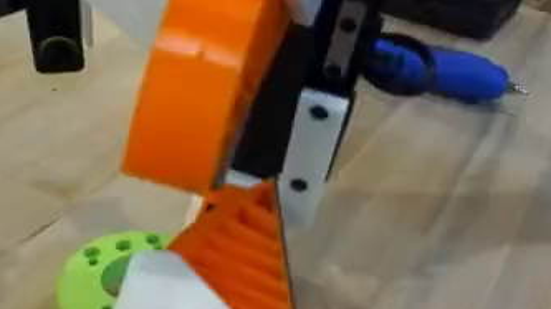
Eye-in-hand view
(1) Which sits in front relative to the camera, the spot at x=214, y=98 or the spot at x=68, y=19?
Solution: the spot at x=214, y=98
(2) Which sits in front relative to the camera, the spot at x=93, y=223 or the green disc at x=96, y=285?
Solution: the green disc at x=96, y=285
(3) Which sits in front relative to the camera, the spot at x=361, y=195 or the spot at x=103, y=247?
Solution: the spot at x=103, y=247
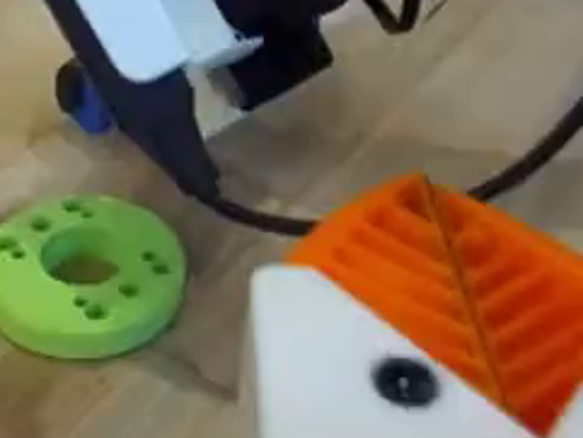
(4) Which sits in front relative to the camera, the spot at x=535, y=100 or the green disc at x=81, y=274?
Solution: the green disc at x=81, y=274
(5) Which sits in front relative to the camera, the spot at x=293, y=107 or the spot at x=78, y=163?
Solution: the spot at x=78, y=163
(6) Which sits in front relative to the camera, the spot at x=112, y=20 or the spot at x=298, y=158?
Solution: the spot at x=112, y=20
